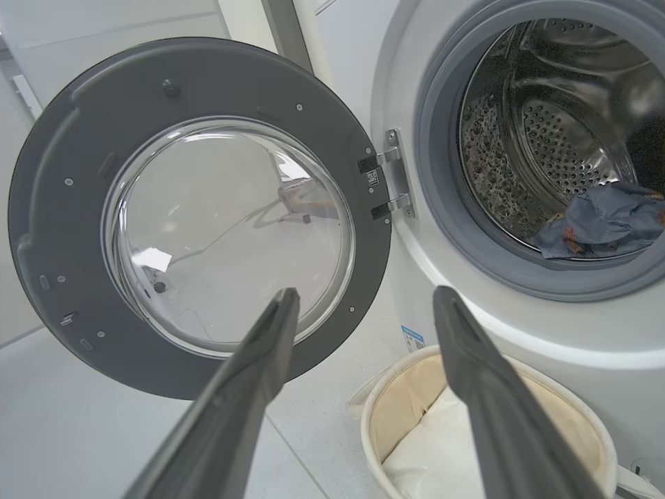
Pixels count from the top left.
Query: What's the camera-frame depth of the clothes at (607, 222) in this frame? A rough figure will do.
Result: 383 millimetres
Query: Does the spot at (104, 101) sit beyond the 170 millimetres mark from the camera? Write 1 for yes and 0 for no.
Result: 1
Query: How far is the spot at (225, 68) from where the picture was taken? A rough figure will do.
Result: 377 millimetres
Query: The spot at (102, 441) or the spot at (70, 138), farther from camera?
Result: the spot at (102, 441)
